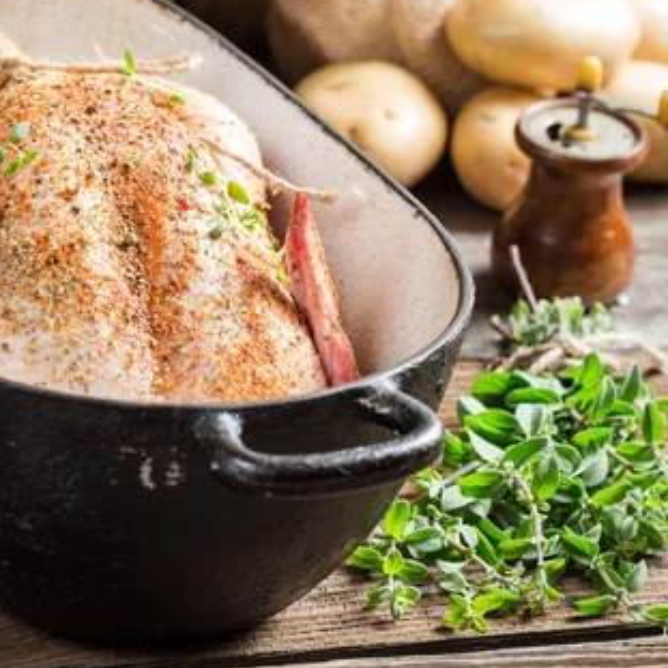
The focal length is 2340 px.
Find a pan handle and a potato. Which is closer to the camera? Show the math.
Pan handle: pixel (327, 462), depth ≈ 80.4 cm
Potato: pixel (540, 28), depth ≈ 128.1 cm
Depths: 80.4 < 128.1
Closer: pan handle
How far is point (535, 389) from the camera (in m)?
1.065
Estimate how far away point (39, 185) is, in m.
0.939
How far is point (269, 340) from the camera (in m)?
0.903
